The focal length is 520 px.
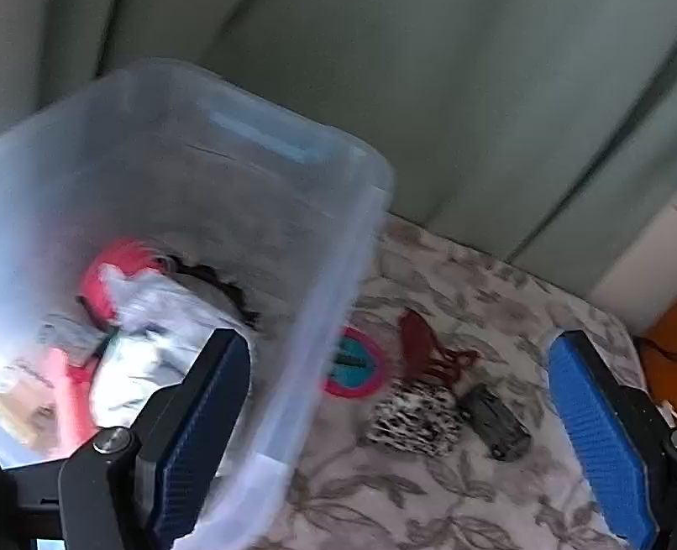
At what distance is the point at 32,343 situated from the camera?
12.19 inches

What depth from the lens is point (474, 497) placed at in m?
0.367

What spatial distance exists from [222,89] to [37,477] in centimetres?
33.0

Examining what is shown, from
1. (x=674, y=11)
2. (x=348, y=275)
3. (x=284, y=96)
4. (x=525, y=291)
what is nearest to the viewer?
(x=348, y=275)

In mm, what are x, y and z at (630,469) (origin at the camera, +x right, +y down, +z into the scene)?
(46, 34, 71)

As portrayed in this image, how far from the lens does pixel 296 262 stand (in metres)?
0.489

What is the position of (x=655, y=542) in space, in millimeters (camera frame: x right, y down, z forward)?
(45, 43, 60)

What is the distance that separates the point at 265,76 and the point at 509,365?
1.227 feet

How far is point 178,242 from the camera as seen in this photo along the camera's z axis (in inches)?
17.76

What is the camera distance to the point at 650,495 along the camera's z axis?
0.065m

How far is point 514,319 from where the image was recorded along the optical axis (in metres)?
0.540

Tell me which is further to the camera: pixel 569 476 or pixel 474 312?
pixel 474 312

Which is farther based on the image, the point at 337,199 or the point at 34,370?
the point at 337,199

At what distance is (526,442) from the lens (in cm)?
40.3

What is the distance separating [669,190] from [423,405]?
0.361 m

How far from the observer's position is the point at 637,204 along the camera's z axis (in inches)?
19.54

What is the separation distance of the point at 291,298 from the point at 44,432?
0.242 meters

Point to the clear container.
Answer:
(129, 231)
